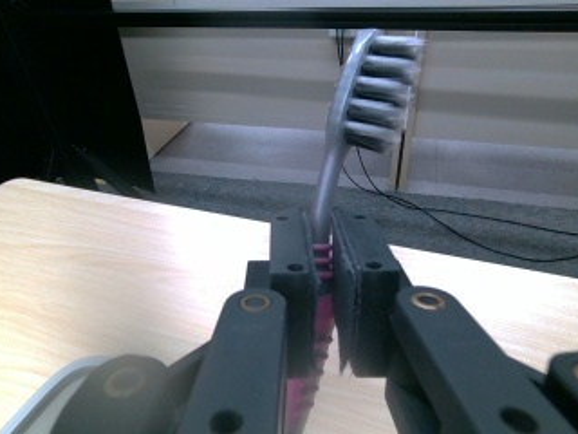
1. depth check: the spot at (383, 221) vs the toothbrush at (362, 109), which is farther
The spot at (383, 221).
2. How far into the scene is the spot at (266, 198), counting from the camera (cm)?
167.5 cm.
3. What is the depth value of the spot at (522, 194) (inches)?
59.4 in.
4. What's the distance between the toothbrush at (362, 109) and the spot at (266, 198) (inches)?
62.2 in.
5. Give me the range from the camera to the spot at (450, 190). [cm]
156.4 cm.
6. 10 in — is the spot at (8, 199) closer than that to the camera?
No.
